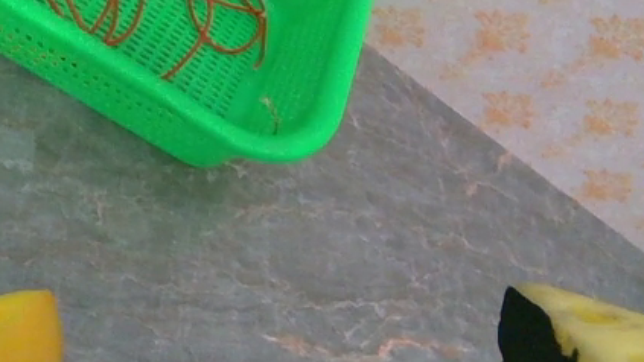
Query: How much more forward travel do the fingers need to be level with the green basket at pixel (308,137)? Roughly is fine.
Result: ~24 cm.
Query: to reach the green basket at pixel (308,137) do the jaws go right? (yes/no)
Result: Yes.
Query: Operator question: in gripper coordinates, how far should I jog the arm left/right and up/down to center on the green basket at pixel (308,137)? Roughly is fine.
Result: 2 cm to the right / 11 cm down.
